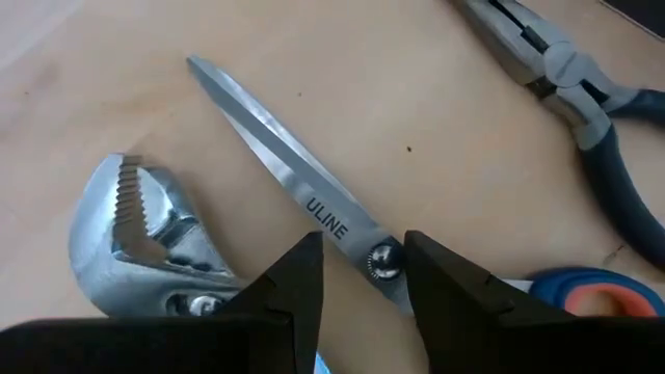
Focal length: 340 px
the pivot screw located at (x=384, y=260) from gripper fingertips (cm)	0.7
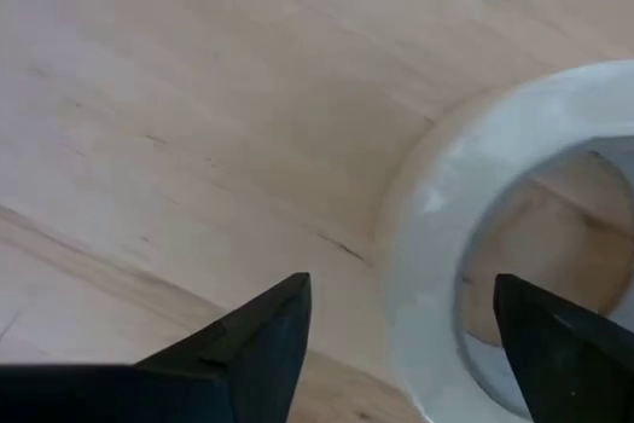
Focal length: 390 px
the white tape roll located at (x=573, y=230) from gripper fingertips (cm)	6.9
